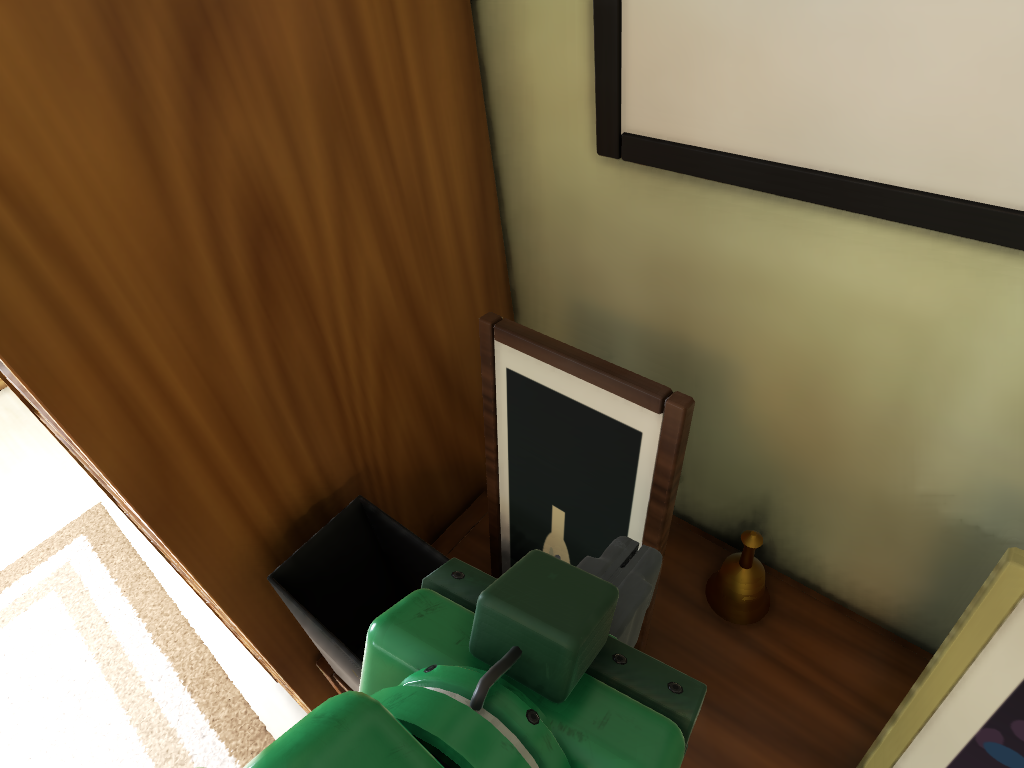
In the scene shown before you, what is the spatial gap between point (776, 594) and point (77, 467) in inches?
109.60

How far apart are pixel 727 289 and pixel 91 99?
1.160ft

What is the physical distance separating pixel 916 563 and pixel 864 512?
49mm

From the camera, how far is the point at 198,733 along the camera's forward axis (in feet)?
5.67

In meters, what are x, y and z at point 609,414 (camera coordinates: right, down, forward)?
(0.052, 0.016, 0.343)

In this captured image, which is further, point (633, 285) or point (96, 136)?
point (633, 285)

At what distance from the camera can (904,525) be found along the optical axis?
435mm

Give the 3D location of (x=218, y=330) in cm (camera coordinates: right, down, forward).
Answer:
(-16.4, -3.0, 35.7)

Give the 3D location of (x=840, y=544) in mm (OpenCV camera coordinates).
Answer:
(250, 122, 486)

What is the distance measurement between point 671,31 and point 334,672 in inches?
20.37

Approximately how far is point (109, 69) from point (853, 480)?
48.4 centimetres

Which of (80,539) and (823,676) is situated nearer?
(823,676)

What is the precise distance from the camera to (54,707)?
1825 millimetres

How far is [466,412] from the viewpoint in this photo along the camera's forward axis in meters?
0.58

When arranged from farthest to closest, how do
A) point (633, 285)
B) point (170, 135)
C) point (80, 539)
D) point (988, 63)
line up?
1. point (80, 539)
2. point (633, 285)
3. point (170, 135)
4. point (988, 63)

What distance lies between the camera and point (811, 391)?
0.42m

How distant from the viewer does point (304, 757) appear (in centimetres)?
12.7

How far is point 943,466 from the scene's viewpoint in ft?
1.27

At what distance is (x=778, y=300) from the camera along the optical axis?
0.39 m

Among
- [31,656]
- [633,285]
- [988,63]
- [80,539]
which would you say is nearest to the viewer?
[988,63]

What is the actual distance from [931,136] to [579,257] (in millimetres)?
244

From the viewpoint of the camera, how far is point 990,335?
0.33m
